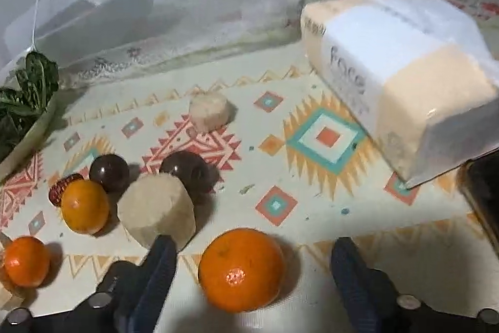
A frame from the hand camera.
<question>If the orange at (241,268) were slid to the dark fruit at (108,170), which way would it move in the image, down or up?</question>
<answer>Up</answer>
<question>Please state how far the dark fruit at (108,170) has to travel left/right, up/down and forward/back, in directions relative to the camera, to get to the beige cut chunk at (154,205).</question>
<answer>Right 46 millimeters, down 15 millimeters, back 41 millimeters</answer>
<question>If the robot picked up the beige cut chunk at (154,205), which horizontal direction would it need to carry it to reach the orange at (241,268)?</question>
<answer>Right</answer>
